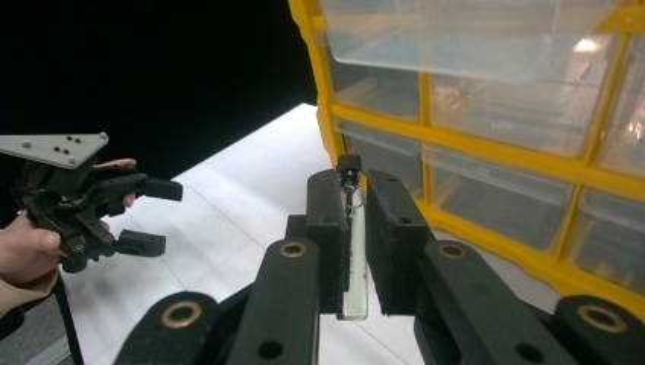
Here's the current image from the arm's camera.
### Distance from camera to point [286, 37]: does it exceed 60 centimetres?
Yes

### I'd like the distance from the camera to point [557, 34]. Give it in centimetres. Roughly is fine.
Roughly 12 centimetres.

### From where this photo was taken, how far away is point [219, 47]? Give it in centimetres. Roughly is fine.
I'd estimate 119 centimetres.

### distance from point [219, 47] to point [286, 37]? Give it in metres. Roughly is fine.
Best guess: 0.30 metres.

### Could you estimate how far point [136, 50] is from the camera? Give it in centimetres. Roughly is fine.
103 centimetres, roughly.

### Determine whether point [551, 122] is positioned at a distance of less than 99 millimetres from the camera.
No

